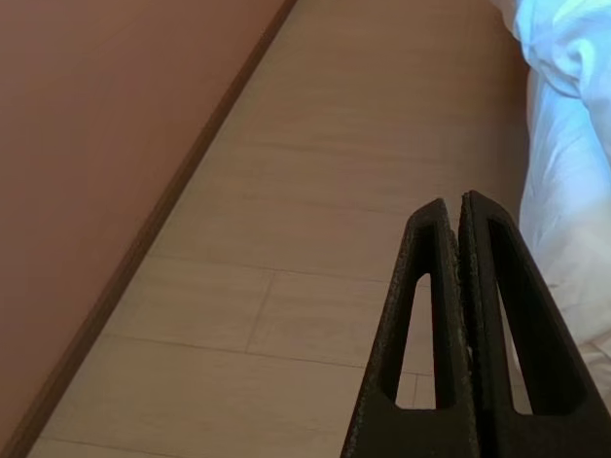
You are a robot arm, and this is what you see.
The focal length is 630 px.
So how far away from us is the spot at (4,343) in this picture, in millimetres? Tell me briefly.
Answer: I'd say 922 mm.
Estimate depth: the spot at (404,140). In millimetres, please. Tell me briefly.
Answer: I'd say 1486 mm.
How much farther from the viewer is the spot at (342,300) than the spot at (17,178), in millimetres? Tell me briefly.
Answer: By about 221 mm.
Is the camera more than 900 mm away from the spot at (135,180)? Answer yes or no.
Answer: yes
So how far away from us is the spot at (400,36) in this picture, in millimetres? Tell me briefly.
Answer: Approximately 1861 mm.
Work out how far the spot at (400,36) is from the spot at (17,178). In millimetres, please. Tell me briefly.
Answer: Roughly 1257 mm.
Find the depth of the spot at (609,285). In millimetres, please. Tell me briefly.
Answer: Somewhere near 454 mm.
